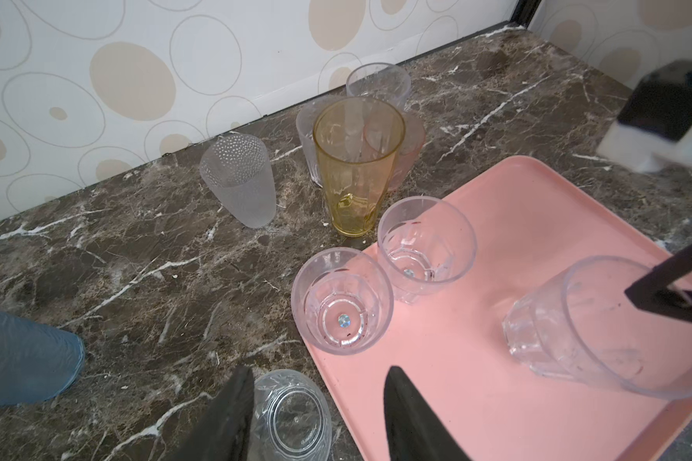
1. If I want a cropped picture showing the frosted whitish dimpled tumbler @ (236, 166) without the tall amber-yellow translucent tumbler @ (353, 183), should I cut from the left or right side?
right
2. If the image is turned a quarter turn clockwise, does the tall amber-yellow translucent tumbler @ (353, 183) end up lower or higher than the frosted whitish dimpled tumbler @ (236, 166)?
lower
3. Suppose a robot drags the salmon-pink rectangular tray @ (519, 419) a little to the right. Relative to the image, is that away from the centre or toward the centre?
away from the centre
